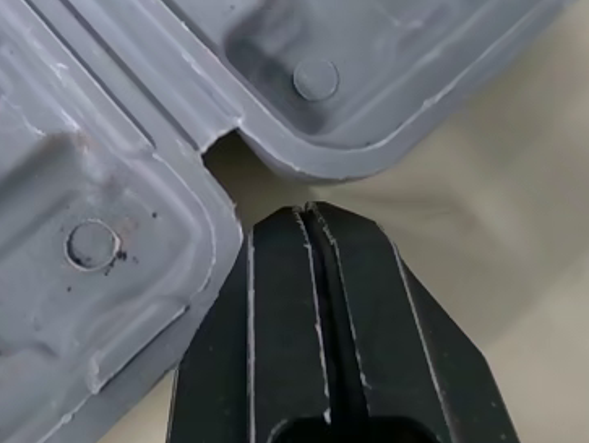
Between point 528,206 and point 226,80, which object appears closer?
point 226,80

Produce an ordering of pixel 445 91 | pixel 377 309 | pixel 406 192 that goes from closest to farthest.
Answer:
pixel 377 309 → pixel 445 91 → pixel 406 192

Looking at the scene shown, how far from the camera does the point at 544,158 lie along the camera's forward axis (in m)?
0.116

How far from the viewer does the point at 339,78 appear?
0.102m

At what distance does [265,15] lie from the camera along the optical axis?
10.0cm

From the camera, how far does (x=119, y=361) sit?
87 mm

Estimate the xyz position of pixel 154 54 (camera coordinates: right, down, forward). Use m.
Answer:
(-0.020, -0.024, 0.089)

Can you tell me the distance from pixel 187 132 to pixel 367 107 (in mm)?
28

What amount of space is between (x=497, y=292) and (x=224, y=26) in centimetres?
6.2

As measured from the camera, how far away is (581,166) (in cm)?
11.7

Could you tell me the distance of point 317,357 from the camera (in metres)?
0.063

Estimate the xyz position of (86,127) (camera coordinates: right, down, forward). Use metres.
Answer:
(-0.029, -0.013, 0.088)

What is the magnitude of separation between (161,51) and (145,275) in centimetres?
3.2

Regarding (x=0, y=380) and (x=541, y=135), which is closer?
(x=0, y=380)

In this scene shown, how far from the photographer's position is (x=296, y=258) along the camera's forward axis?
0.267 feet

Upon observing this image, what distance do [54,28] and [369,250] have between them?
0.054 meters

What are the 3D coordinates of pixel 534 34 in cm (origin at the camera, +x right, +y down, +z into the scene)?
(3.4, -2.7, 9.3)

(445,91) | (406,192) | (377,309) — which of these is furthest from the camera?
(406,192)

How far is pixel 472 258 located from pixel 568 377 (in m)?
0.024

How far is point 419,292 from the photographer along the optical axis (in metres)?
0.075

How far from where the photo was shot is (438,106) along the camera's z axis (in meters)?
0.089

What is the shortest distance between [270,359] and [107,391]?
35 millimetres

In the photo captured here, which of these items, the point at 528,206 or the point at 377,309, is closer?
the point at 377,309
